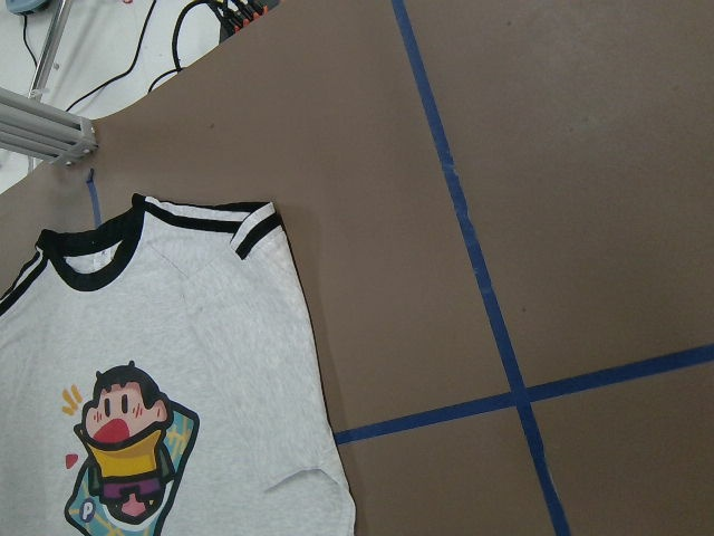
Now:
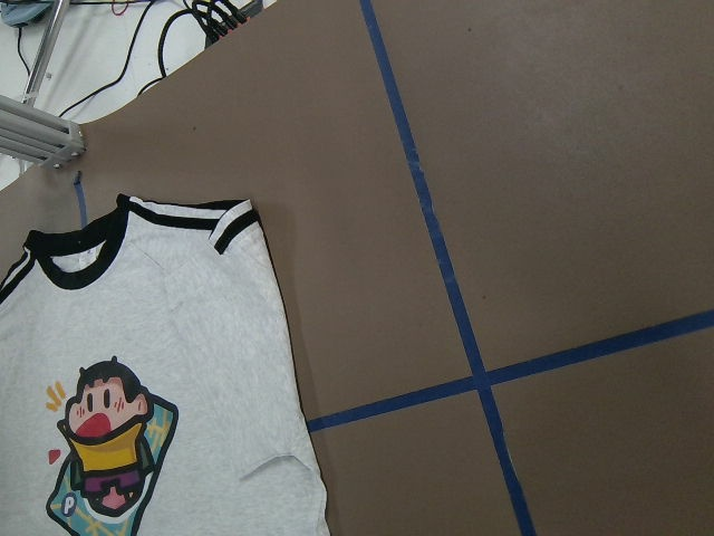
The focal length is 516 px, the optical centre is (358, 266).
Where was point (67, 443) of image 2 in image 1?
[84, 448]
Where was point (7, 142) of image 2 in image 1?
[16, 139]
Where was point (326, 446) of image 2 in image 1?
[354, 460]
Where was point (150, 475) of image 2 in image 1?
[170, 483]
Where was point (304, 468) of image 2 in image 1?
[331, 482]
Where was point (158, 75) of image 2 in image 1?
[172, 66]
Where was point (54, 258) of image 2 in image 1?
[67, 258]
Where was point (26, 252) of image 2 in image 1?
[38, 252]
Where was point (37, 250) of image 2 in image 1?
[49, 250]
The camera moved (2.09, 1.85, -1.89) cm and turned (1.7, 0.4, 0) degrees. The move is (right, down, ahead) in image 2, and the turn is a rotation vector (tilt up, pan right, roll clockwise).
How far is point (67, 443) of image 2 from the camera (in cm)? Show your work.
Same point in image 1: (84, 448)
Lens distortion: small
Corrected for the turn = (84, 448) rotated by (-1.7, -0.4, 0) degrees = (76, 466)
Parallax in y = 466 − 443 = 23 px
Pixels from centre = 466 − 266 = 200 px
Depth = (focal length × move down − pixels from centre × move ahead) / parallax = (516 × 1.85 − 200 × (-1.89)) / 23 = (954.6 − (-378)) / 23 = 1332.6 / 23 = 57.9 cm
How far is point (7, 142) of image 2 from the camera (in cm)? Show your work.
Same point in image 1: (16, 139)
Lens distortion: small
Corrected for the turn = (16, 139) rotated by (-1.7, -0.4, 0) degrees = (13, 155)
Parallax in y = 155 − 142 = 13 px
Pixels from centre = 155 − 266 = -111 px
Depth = (focal length × move down − pixels from centre × move ahead) / parallax = (516 × 1.85 − (-111) × (-1.89)) / 13 = (954.6 − 209.79) / 13 = 744.81 / 13 = 57.3 cm
